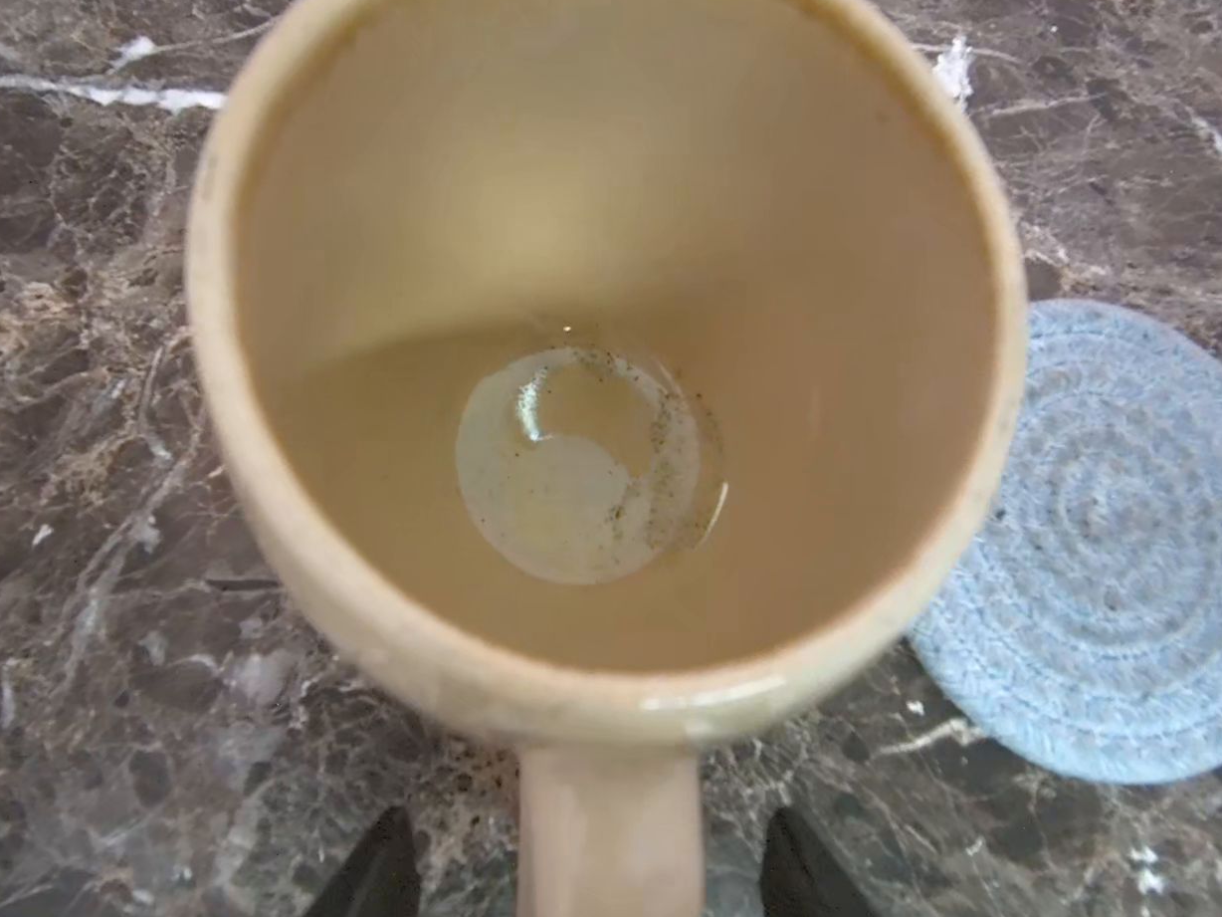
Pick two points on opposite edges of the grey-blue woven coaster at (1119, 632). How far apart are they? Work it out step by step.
Physical span ≈ 10.6 cm
Edges: (1063, 773), (1218, 362)
Apparent span = sqrt((1218 - 1063)^2 + (773 - 362)^2) = 439 px
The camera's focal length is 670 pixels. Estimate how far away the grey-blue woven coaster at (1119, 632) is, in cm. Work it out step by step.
Depth = focal length * physical span / apparent span = 670 * 10.6 / 439 = 16.2 cm
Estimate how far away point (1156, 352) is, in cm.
16.8
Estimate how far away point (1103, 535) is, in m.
0.157
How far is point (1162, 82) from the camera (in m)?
0.197
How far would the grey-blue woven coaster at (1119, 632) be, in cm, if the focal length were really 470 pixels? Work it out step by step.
Depth = focal length * physical span / apparent span = 470 * 10.6 / 439 = 11.3 cm
